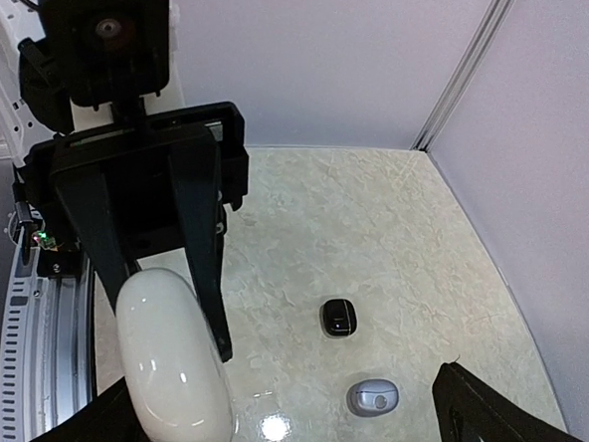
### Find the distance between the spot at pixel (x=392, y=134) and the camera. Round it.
78 centimeters

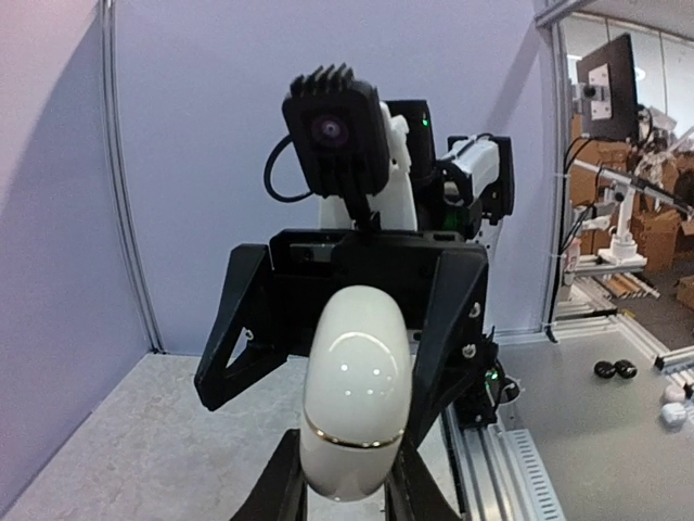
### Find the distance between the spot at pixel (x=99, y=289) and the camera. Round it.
72 centimeters

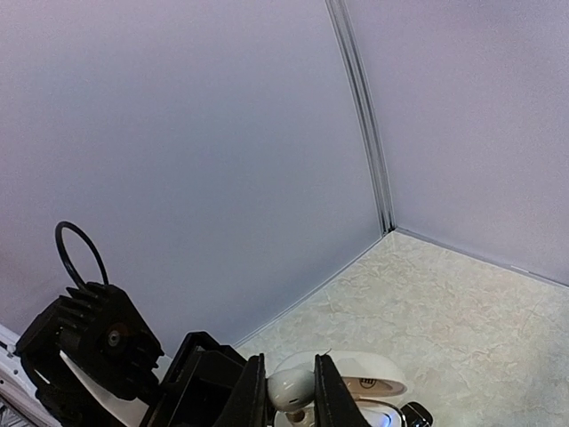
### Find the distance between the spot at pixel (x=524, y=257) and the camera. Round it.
49 centimeters

